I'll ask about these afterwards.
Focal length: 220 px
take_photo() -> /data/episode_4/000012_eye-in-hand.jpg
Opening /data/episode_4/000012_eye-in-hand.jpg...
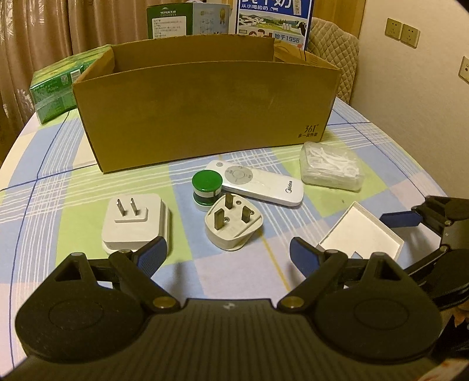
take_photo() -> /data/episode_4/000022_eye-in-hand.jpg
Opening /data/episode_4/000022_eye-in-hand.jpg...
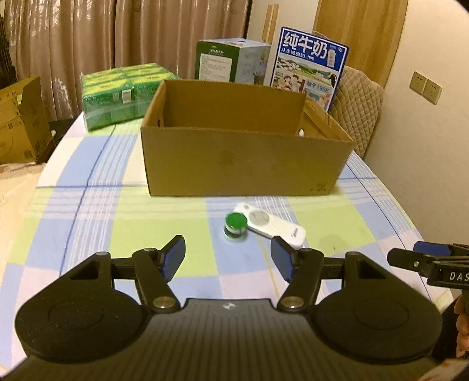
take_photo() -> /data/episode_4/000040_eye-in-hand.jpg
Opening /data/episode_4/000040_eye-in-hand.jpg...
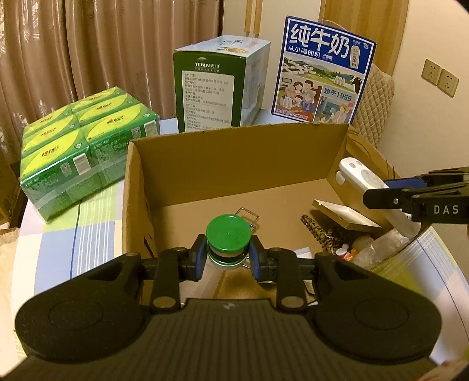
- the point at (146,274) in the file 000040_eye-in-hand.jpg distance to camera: 9.4 centimetres
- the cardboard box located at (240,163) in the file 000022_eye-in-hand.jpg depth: 31.9 centimetres
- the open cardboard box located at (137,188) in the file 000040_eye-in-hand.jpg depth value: 20.9 centimetres
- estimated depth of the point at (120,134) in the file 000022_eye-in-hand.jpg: 46.6 centimetres
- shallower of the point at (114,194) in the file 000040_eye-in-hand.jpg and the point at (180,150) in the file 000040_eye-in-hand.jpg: the point at (180,150) in the file 000040_eye-in-hand.jpg
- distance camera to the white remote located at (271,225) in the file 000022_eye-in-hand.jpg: 31.8 centimetres
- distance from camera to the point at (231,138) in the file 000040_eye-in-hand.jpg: 27.3 centimetres
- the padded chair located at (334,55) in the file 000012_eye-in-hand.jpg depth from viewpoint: 69.3 centimetres
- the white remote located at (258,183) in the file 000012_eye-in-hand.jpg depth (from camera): 24.1 centimetres
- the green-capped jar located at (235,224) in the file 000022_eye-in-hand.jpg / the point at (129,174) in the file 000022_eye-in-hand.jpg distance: 22.4 centimetres
